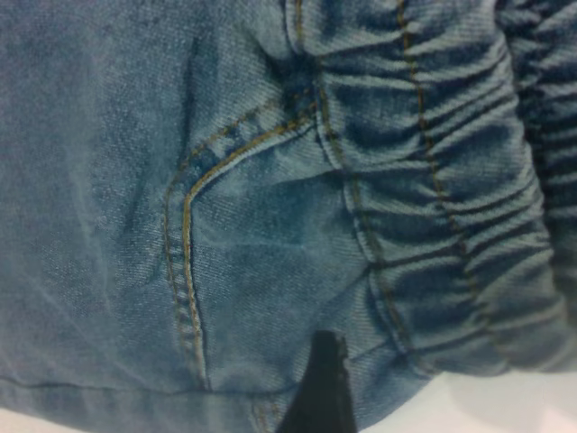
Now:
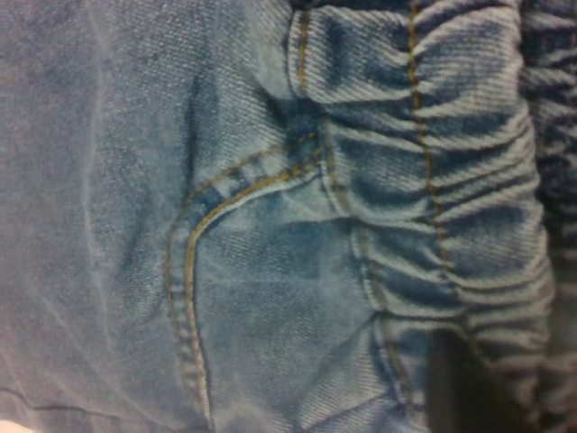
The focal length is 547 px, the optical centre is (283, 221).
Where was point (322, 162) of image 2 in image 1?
[317, 113]
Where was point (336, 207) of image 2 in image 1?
[330, 157]
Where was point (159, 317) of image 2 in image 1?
[157, 280]
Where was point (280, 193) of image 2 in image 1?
[274, 150]
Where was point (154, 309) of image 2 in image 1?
[153, 272]
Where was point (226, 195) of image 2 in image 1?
[221, 155]
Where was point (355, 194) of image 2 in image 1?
[349, 140]
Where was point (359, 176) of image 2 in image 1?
[353, 121]
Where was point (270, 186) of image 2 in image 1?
[265, 142]
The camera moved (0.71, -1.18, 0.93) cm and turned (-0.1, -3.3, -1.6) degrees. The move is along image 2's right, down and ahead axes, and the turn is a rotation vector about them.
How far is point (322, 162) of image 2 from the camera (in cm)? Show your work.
Match in image 1: (317, 113)
Lens distortion: small
With the camera's turn undone = (317, 113) rotated by (0.1, 3.3, 1.6) degrees = (352, 113)
Parallax in y = 113 − 162 = -49 px
Pixels from centre = 113 − 221 = -108 px
Depth = (focal length × move down − pixels from centre × move ahead) ÷ parallax = (547 × (-1.18) − (-108) × 0.93) ÷ (-49) = (-645.46 − (-100.44)) ÷ (-49) = -545.02 ÷ (-49) = 11.1 cm
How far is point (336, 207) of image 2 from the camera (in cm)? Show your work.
Match in image 1: (330, 157)
Lens distortion: small
With the camera's turn undone = (330, 157) rotated by (0.1, 3.3, 1.6) degrees = (364, 157)
Parallax in y = 157 − 207 = -50 px
Pixels from centre = 157 − 221 = -64 px
Depth = (focal length × move down − pixels from centre × move ahead) ÷ parallax = (547 × (-1.18) − (-64) × 0.93) ÷ (-50) = (-645.46 − (-59.52)) ÷ (-50) = -585.94 ÷ (-50) = 11.7 cm
